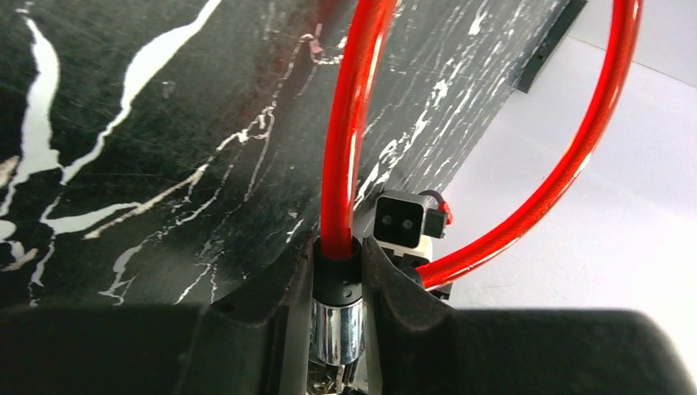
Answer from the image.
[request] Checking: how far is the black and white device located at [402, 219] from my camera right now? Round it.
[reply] 12 in
